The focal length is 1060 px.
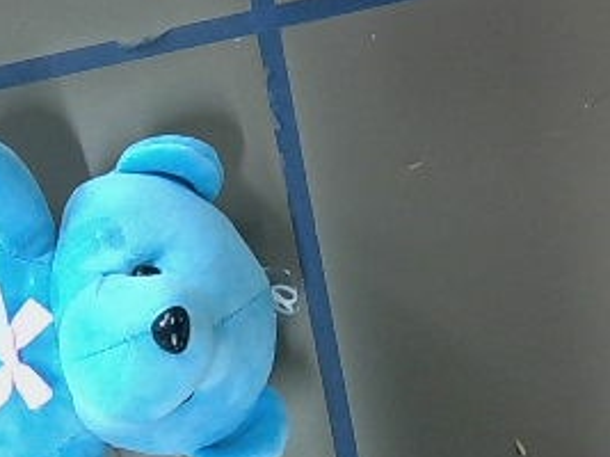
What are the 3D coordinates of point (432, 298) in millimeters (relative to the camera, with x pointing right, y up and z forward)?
(54, -30, 463)

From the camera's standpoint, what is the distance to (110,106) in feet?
1.484

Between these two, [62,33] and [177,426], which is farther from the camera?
[62,33]

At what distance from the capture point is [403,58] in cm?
45.3

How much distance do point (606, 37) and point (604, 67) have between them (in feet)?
0.039

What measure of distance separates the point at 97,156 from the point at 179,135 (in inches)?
1.46

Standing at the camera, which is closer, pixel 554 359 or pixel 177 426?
pixel 177 426

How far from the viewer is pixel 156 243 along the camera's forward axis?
0.401 m

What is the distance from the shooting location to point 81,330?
15.35 inches

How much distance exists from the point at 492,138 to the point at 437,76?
35 mm

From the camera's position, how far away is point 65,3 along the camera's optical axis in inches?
17.65

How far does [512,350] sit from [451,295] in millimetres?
36

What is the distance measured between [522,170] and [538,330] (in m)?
0.069

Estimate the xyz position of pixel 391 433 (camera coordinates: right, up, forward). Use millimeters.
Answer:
(38, -90, 468)

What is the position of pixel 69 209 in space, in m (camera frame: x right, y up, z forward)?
(-0.094, 0.008, 0.419)

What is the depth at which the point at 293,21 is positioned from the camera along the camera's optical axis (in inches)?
17.73

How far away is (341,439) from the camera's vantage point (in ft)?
1.536

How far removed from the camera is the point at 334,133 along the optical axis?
0.455m

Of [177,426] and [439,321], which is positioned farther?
[439,321]

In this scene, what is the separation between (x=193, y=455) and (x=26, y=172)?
13.4 cm

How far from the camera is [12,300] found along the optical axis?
0.409m
